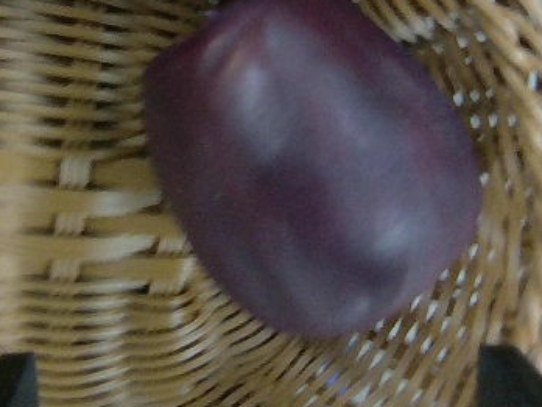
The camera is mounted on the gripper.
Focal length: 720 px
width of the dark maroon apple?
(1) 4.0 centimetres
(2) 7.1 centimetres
2
